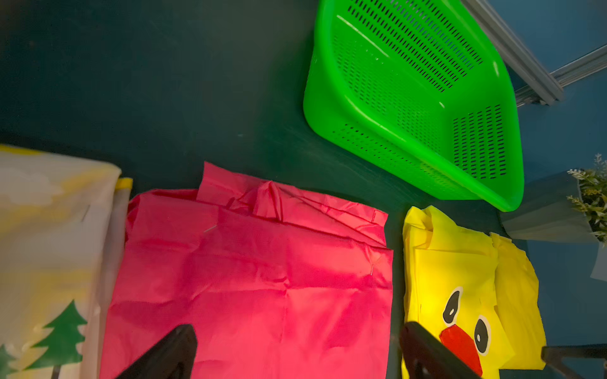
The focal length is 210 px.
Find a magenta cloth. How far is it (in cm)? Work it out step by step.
Position in the image: (260, 261)
Edge pixels: (119, 271), (391, 271)
Size in pixels = 391 - 119 = 272 px
Real size ≈ 26.2 cm
Depth = focal length * real size / size in pixels = 210 * 26.2 / 272 = 20.2 cm
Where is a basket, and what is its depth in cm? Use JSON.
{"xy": [409, 95], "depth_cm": 36.0}
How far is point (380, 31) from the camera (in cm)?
31.3
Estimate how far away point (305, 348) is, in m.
0.187
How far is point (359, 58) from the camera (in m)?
0.317
